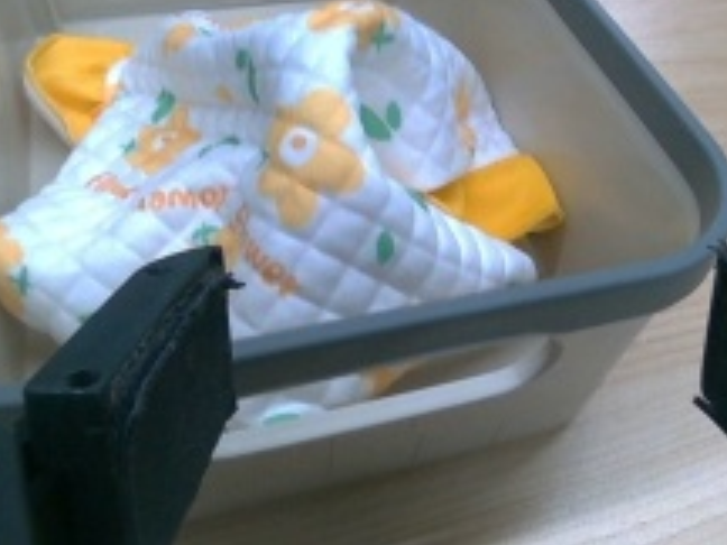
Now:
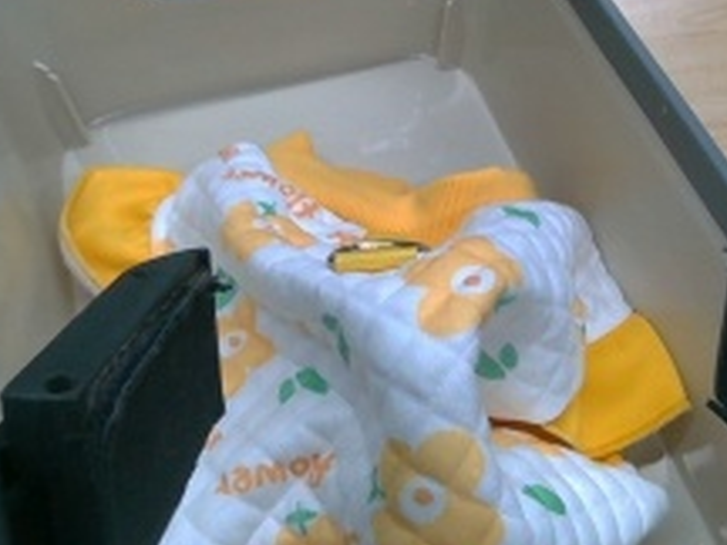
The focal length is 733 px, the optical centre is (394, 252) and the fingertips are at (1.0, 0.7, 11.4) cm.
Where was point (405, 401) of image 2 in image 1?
[292, 76]
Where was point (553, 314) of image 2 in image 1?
[430, 76]
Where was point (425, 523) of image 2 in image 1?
[300, 164]
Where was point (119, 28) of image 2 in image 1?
out of view
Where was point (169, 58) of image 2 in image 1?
out of view
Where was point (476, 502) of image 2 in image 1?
[342, 147]
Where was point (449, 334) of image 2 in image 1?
[330, 29]
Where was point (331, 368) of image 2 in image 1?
[247, 123]
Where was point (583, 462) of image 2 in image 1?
[460, 221]
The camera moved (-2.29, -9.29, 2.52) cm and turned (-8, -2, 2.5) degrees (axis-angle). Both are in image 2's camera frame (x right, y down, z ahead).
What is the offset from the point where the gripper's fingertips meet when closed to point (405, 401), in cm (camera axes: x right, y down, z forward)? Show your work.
Match in image 1: (292, 76)
Lens distortion: small
Corrected for the turn = (292, 76) rotated by (8, 2, -2.5) degrees = (304, -31)
Parallax in y = -31 − 401 = -432 px
Pixels from centre = -31 − 252 = -283 px
Depth = (focal length × move down − pixels from centre × move ahead) / parallax = (733 × (-9.29) − (-283) × 2.52) / (-432) = (-6809.57 − (-713.16)) / (-432) = -6096.41 / (-432) = 14.1 cm
Right of the camera = (x − centre x) × depth / focal length = (405 − 394) × 14.1 / 733 = 0.2 cm
Down from the camera = (y − centre y) × depth / focal length = (401 − 252) × 14.1 / 733 = 2.9 cm
From the fingertips = (right, down, depth) − fingertips = (0.2, 2.9, 14.1) − (1.0, 0.7, 11.4) = (-0.8, 2.2, 2.7) cm
Between the fingers? no
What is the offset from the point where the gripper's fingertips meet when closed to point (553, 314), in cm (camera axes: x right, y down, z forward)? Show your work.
Match in image 1: (430, 76)
Lens distortion: small
Corrected for the turn = (430, 76) rotated by (8, 2, -2.5) degrees = (448, -39)
Parallax in y = -39 − 314 = -353 px
Pixels from centre = -39 − 252 = -291 px
Depth = (focal length × move down − pixels from centre × move ahead) / parallax = (733 × (-9.29) − (-291) × 2.52) / (-353) = (-6809.57 − (-733.32)) / (-353) = -6076.25 / (-353) = 17.2 cm
Right of the camera = (x − centre x) × depth / focal length = (553 − 394) × 17.2 / 733 = 3.7 cm
Down from the camera = (y − centre y) × depth / focal length = (314 − 252) × 17.2 / 733 = 1.5 cm
From the fingertips = (right, down, depth) − fingertips = (3.7, 1.5, 17.2) − (1.0, 0.7, 11.4) = (2.7, 0.8, 5.8) cm
Between the fingers? no
